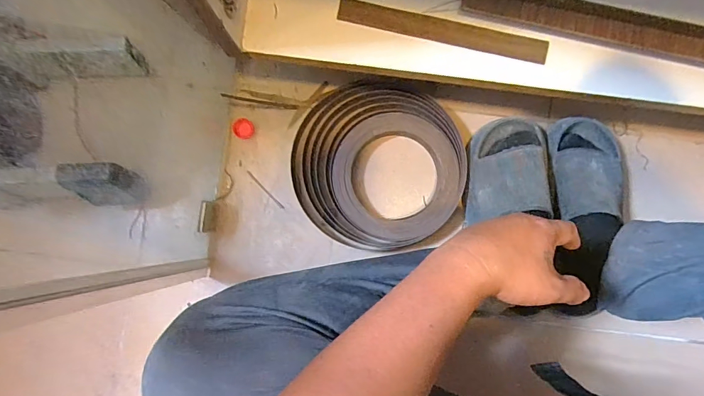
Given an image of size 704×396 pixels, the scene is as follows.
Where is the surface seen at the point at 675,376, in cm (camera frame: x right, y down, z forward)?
(48.9, 26.9, 56.6)

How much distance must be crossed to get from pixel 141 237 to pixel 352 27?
443 mm

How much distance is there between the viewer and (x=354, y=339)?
0.29m

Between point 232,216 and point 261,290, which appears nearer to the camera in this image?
point 261,290

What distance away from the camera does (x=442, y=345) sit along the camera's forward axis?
0.907 ft

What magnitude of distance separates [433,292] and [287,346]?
0.435 ft

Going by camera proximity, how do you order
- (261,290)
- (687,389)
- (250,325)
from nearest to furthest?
1. (250,325)
2. (261,290)
3. (687,389)

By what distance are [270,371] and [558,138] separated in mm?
490

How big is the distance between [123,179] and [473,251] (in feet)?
1.59

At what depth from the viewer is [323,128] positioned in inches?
23.55

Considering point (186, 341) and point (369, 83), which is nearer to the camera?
point (186, 341)

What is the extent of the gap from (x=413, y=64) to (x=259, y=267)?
0.36 meters

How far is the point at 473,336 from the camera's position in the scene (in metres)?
0.58

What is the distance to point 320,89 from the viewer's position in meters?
0.62

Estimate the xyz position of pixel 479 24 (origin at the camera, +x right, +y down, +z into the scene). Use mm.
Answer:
(151, -203, 475)

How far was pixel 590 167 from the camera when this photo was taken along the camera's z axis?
1.737 feet

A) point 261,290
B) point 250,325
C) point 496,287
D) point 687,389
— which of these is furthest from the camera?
point 687,389

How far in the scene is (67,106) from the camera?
2.133 feet

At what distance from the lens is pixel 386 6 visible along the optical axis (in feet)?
1.60

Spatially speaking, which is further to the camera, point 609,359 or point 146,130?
point 146,130

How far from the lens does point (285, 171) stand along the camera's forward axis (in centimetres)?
62.3

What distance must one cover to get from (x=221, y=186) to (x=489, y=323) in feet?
1.48

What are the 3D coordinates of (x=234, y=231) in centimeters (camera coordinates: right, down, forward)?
(-17.5, 5.2, 61.3)
